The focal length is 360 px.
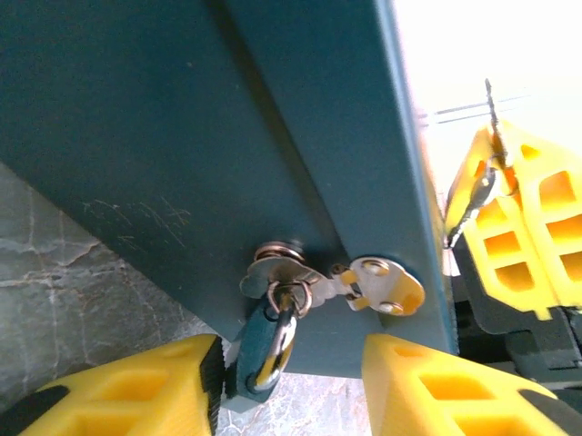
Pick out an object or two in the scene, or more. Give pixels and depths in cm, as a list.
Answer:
- thin metal key (479, 193): 11.7 cm
- small teal padlock (257, 351): 8.0 cm
- dark teal box (182, 136): 5.6 cm

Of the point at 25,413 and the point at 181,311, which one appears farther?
the point at 181,311

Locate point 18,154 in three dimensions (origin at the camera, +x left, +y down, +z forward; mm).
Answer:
(51, -12, 67)

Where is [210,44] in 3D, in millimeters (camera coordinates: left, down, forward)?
(9, -21, 43)

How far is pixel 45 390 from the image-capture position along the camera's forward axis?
0.207 ft

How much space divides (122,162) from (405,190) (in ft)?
0.158

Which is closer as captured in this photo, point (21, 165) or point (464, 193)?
point (21, 165)

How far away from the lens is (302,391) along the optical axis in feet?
0.591

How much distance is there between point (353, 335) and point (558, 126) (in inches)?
29.46

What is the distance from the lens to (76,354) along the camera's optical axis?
78 millimetres

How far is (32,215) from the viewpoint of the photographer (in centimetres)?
7.3

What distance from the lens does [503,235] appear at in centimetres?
11.9

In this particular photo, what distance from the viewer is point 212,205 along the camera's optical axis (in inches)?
2.68

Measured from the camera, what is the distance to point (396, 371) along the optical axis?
0.070m

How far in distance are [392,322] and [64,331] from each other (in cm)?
7.4

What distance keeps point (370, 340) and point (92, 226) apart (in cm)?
7.1

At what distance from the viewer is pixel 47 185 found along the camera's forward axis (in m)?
0.073

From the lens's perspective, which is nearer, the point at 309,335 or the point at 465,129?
the point at 309,335
